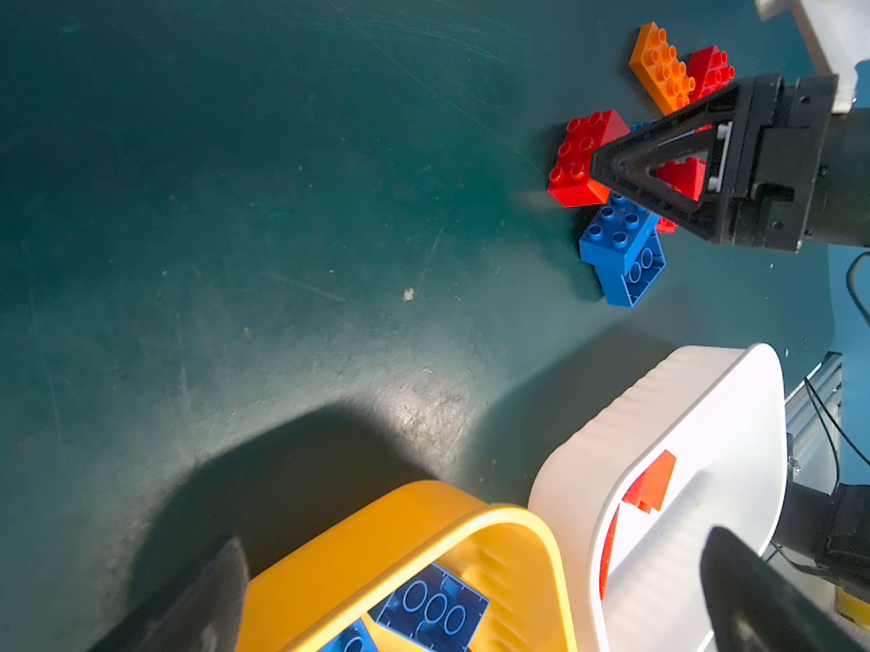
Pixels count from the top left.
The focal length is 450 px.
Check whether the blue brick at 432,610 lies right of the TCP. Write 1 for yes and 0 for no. 0
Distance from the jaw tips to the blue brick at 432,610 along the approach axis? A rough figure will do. 69 mm.
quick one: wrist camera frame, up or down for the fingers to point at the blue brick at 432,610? Down.
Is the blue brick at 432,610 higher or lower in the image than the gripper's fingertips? Lower.
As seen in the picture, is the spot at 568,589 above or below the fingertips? Below.
